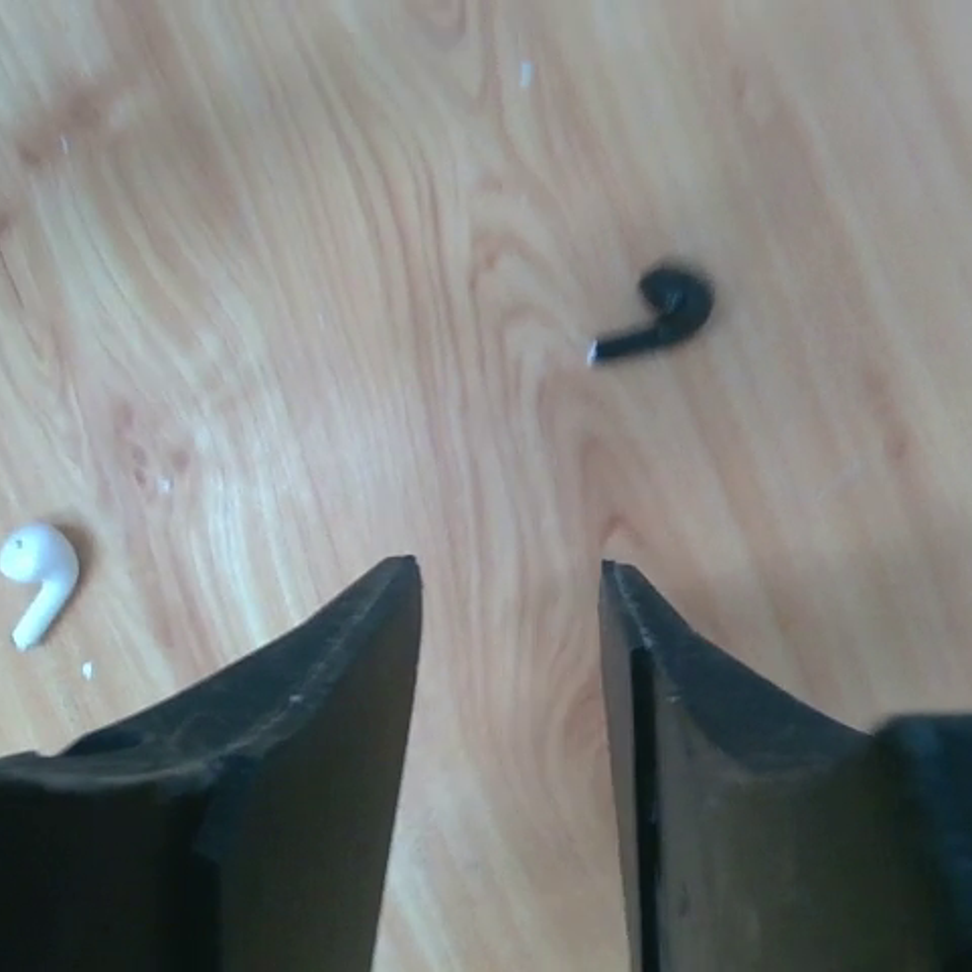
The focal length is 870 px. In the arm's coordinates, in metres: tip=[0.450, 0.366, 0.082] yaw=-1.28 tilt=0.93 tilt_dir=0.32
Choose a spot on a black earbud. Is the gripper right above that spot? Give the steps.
Black earbud: pixel (679, 298)
Going straight down, the gripper lands at: (531, 569)
Gap right in the image ≈ 0.036 m
Gap up in the image ≈ 0.063 m
Image right, in the arm's axes = (cos(yaw), sin(yaw)) = (cos(-1.28), sin(-1.28)) = (0.287, -0.958)
Image up, in the arm's axes = (-sin(yaw), cos(yaw)) = (0.958, 0.287)
Move = gap right × image right + gap up × image up = 0.036 × (0.287, -0.958) + 0.063 × (0.958, 0.287) = (0.071, -0.016) m
Target = tip + move = (0.450, 0.366) + (0.071, -0.016) = (0.521, 0.350) m
Distance to move = √(0.071² + (-0.016)²) = 0.073 m
Lined up (within 0.02 m)? 0.073 ≥ 0.02, so no
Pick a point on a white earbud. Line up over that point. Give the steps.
White earbud: pixel (35, 561)
Going straight down, the gripper lands at: (531, 569)
Gap right in the image ≈ -0.120 m
Gap up in the image ≈ 0.003 m
Image right, in the arm's axes = (cos(yaw), sin(yaw)) = (cos(-1.28), sin(-1.28)) = (0.287, -0.958)
Image up, in the arm's axes = (-sin(yaw), cos(yaw)) = (0.958, 0.287)
Move = gap right × image right + gap up × image up = -0.120 × (0.287, -0.958) + 0.003 × (0.958, 0.287) = (-0.032, 0.116) m
Target = tip + move = (0.450, 0.366) + (-0.032, 0.116) = (0.418, 0.482) m
Distance to move = √((-0.032)² + 0.116²) = 0.120 m
Lined up before the move (within 0.02 m)? 0.120 ≥ 0.02, so no
